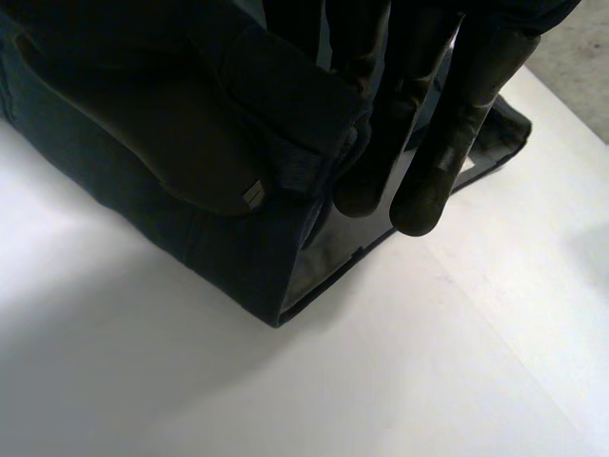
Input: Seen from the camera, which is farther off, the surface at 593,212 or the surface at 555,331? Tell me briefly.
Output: The surface at 593,212 is more distant.
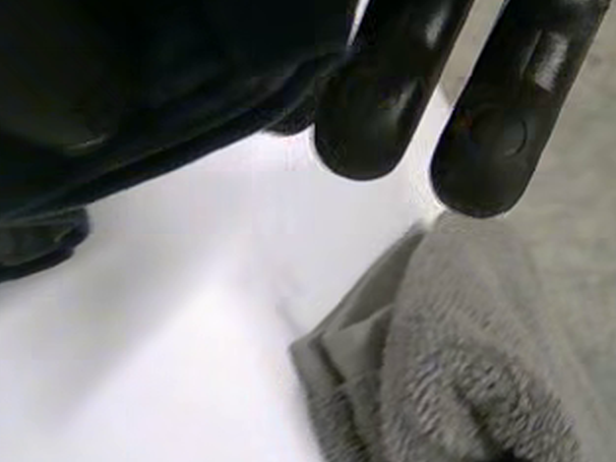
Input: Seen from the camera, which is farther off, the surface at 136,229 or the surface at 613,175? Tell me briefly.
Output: The surface at 613,175 is more distant.
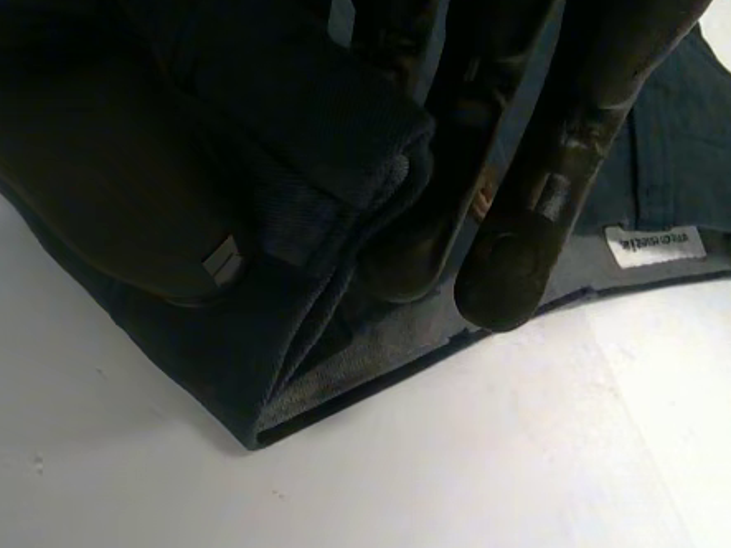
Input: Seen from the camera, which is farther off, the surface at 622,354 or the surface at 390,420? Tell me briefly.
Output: The surface at 622,354 is more distant.
